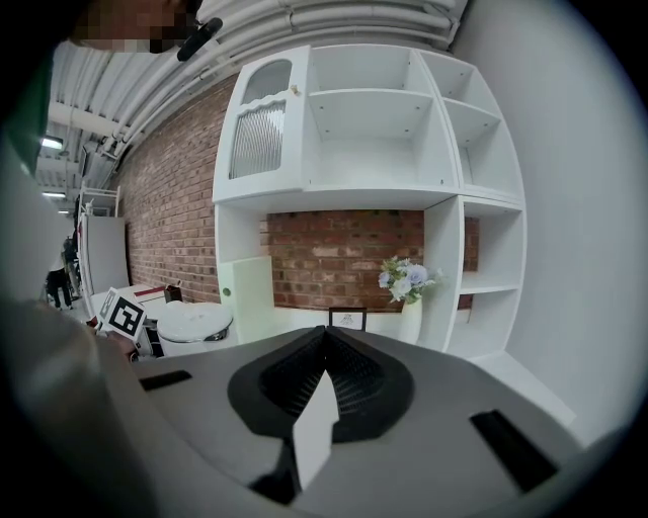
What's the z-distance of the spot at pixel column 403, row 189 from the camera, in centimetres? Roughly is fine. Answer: The camera is 33 cm from the spot at pixel column 403, row 189.
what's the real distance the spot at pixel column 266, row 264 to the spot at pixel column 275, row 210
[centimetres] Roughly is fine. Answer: Looks like 23 cm.
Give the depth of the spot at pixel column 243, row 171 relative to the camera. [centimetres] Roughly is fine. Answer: It's 39 cm away.
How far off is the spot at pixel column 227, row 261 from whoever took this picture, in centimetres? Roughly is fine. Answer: Close to 47 cm.
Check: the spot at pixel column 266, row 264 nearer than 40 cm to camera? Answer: nope
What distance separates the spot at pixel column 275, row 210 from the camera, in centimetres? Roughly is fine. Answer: Close to 62 cm.
